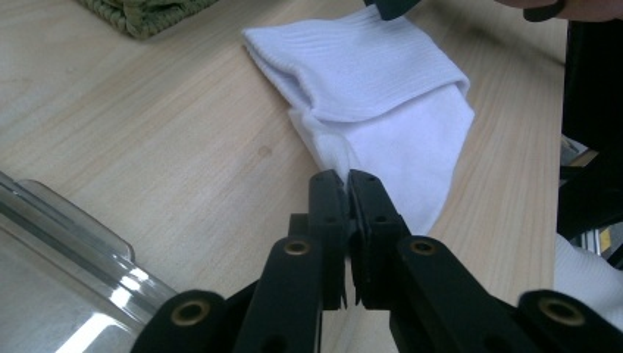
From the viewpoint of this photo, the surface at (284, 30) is 17.6 cm away.
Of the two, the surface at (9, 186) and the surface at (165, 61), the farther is the surface at (165, 61).
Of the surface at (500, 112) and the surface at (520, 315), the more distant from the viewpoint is the surface at (500, 112).
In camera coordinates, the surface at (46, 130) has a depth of 11.4 cm.
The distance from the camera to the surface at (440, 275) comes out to 6.1 cm.
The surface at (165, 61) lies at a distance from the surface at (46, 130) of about 5.6 cm.
